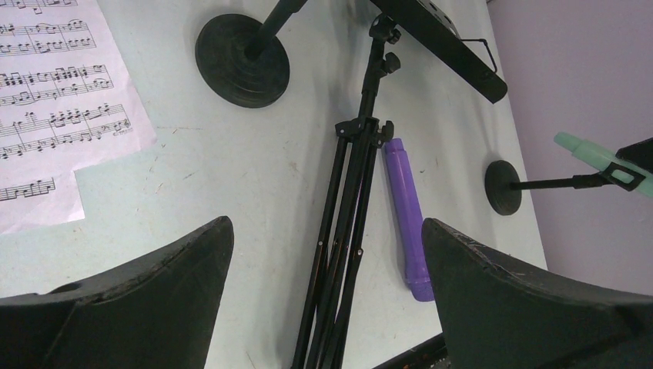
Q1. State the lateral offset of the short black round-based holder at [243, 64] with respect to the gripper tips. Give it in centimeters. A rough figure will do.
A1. 9cm to the left

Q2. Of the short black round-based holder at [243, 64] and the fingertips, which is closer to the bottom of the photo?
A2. the fingertips

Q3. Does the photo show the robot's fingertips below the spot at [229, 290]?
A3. no

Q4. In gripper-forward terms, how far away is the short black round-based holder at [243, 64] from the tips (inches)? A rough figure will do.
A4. 10in

